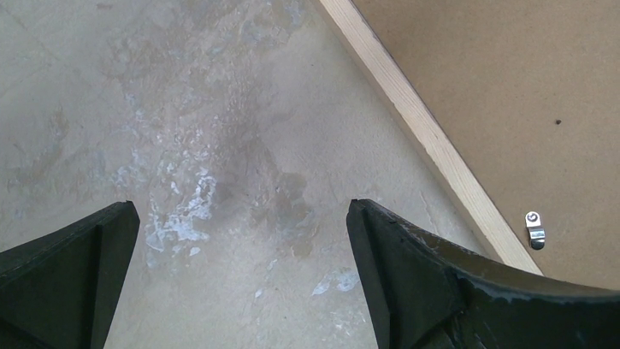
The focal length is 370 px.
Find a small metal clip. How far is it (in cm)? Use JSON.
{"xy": [533, 221], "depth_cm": 22.7}
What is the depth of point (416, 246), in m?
0.093
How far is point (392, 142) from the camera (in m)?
0.239
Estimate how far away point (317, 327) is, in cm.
24.5
